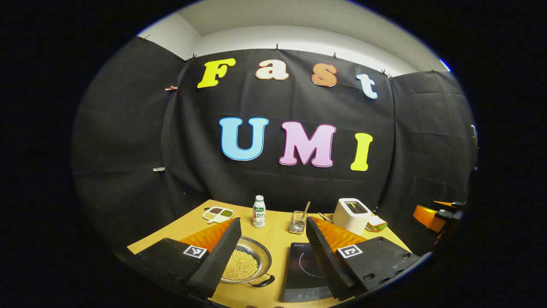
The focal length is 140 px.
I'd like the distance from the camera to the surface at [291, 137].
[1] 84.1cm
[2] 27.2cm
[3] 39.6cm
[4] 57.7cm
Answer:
1
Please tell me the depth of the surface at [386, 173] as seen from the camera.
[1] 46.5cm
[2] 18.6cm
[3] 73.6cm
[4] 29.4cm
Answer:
3
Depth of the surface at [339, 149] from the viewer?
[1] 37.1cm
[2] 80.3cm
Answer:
2
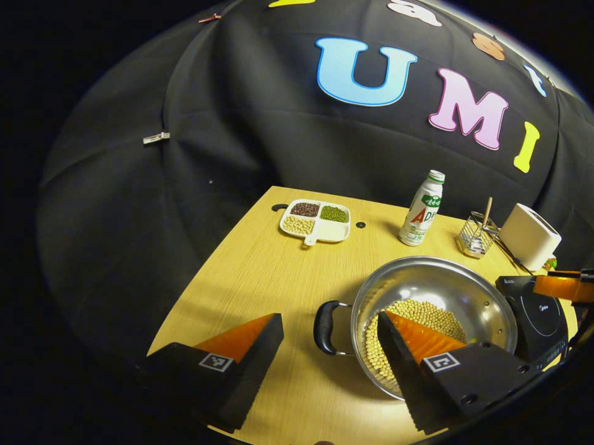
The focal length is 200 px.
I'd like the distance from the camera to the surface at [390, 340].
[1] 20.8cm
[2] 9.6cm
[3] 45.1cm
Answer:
2
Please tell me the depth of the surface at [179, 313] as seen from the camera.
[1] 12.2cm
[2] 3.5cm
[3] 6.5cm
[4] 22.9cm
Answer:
4
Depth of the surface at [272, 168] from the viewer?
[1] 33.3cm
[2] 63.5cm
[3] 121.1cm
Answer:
2
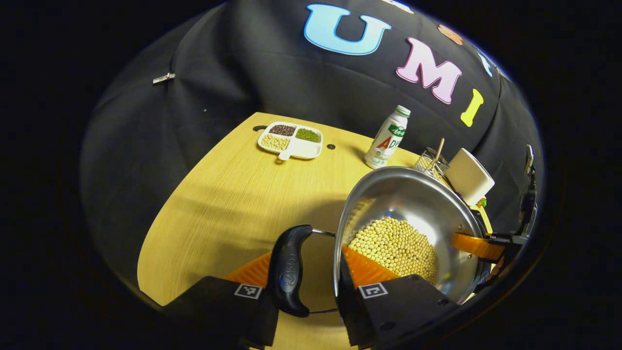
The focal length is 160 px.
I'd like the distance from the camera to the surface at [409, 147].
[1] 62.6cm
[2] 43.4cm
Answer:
1
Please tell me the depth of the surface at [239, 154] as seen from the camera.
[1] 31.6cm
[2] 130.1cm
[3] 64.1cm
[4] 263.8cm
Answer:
1
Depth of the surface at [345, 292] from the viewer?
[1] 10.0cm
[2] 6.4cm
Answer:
2
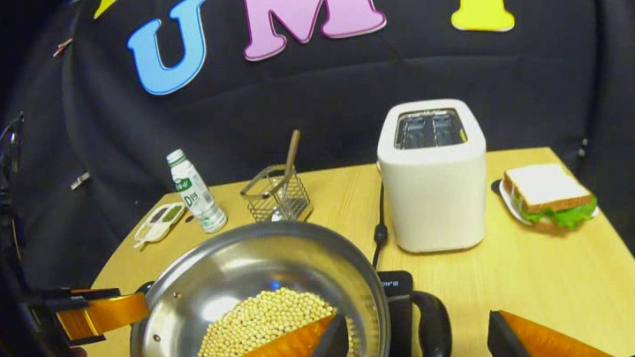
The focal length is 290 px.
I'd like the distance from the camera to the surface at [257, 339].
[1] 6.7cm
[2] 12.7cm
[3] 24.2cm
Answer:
3
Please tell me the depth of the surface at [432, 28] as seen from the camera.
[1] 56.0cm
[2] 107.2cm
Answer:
1
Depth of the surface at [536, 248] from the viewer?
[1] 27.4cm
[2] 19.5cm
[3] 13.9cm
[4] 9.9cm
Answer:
1
